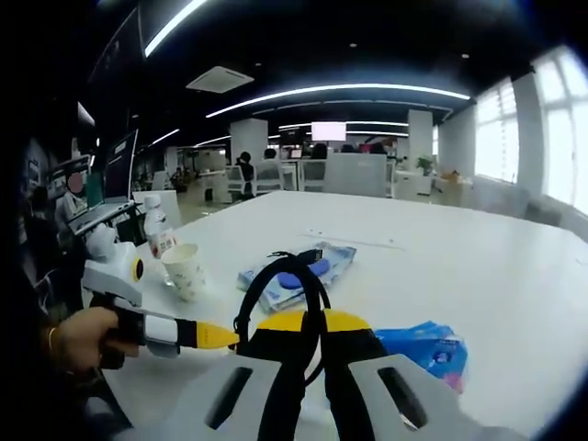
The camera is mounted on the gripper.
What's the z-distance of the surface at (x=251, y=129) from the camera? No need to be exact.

4.9 m.

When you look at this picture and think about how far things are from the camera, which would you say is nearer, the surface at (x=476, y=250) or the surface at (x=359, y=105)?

The surface at (x=476, y=250).

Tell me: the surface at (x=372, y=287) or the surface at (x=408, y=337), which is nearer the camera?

The surface at (x=408, y=337).

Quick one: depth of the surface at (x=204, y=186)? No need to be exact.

4.5 m.

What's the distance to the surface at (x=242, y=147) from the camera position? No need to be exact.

4.9 m.

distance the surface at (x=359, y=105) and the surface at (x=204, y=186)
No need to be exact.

4.8 m.

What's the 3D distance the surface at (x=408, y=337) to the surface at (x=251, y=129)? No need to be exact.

5.9 m.

